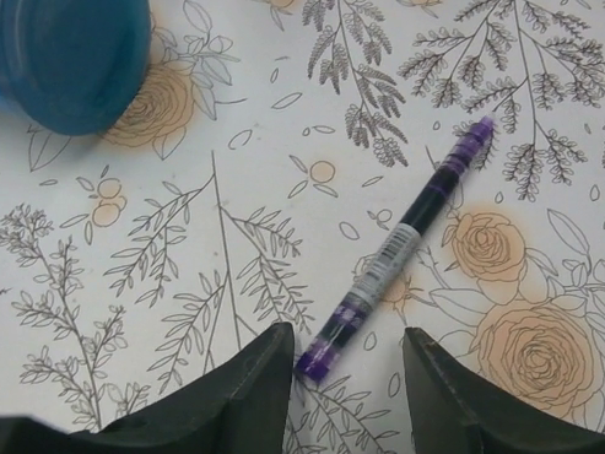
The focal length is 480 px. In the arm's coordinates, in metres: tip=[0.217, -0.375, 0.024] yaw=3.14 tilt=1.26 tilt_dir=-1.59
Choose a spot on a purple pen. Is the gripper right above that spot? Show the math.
Purple pen: pixel (393, 254)
Where the gripper would land: (348, 334)
Offset right in the picture ≈ 0.015 m
Offset up in the picture ≈ 0.027 m
Picture right, in the arm's axes = (cos(yaw), sin(yaw)) = (cos(3.14), sin(3.14)) = (-1.000, 0.002)
Picture up, in the arm's axes = (-sin(yaw), cos(yaw)) = (-0.002, -1.000)
Move = offset right × picture right + offset up × picture up = 0.015 × (-1.000, 0.002) + 0.027 × (-0.002, -1.000) = (-0.015, -0.027) m
Goal = tip + move = (0.217, -0.375) + (-0.015, -0.027) = (0.202, -0.402) m
Distance to move = √((-0.015)² + (-0.027)²) = 0.031 m
Lined up (within 0.02 m)? 0.031 ≥ 0.02, so no
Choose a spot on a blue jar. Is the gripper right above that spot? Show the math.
Blue jar: pixel (58, 44)
Where the gripper would land: (348, 334)
Offset right in the picture ≈ -0.087 m
Offset up in the picture ≈ 0.078 m
Picture right, in the arm's axes = (cos(yaw), sin(yaw)) = (cos(3.14), sin(3.14)) = (-1.000, 0.002)
Picture up, in the arm's axes = (-sin(yaw), cos(yaw)) = (-0.002, -1.000)
Move = offset right × picture right + offset up × picture up = -0.087 × (-1.000, 0.002) + 0.078 × (-0.002, -1.000) = (0.087, -0.078) m
Goal = tip + move = (0.217, -0.375) + (0.087, -0.078) = (0.304, -0.453) m
Distance to move = √(0.087² + (-0.078)²) = 0.117 m
Lined up (within 0.02 m)? 0.117 ≥ 0.02, so no
